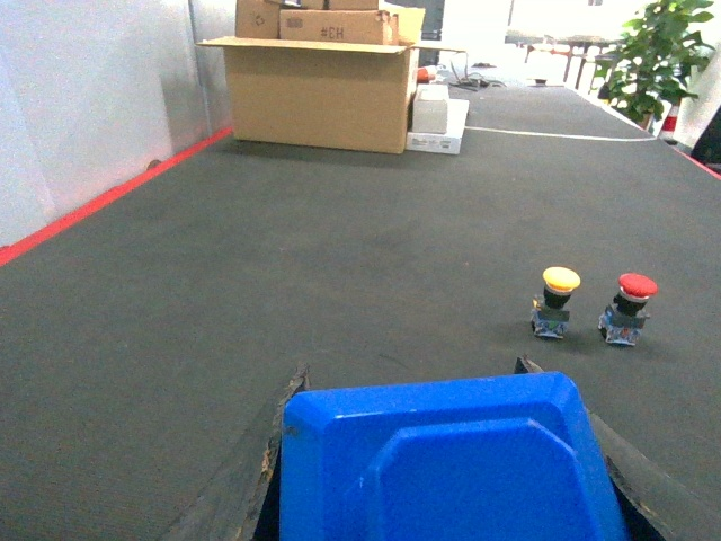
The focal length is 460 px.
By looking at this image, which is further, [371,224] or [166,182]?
[166,182]

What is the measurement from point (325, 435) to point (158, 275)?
0.640 metres

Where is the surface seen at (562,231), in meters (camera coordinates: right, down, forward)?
(0.340, -0.089, 0.802)

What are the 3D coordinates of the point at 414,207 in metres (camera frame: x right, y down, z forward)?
(0.083, -0.141, 0.863)

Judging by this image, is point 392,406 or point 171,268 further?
point 171,268

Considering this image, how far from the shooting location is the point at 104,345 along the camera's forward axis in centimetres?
50.5

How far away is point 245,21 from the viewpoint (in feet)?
3.700

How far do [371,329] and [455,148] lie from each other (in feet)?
2.546

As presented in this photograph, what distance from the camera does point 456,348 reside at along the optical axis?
0.511 m

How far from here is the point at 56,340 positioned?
0.508 m

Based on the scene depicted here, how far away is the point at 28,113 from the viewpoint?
2.391 ft

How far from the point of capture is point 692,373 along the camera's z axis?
48.6 centimetres

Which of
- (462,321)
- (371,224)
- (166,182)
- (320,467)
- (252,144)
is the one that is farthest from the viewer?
(252,144)

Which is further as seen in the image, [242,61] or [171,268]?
[242,61]

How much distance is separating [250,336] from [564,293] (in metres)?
0.355

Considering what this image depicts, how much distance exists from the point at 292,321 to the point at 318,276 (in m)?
0.109

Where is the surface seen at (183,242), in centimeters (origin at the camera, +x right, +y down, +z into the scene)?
(-29.6, -6.2, 71.9)

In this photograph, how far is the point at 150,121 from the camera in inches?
40.21

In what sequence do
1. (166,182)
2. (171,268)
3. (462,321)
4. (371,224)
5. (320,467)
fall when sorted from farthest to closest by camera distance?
(166,182)
(371,224)
(171,268)
(462,321)
(320,467)

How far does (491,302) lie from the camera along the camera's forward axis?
592 millimetres

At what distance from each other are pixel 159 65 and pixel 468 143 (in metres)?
0.798

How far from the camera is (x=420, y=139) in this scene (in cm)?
116.9

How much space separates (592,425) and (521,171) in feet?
3.593
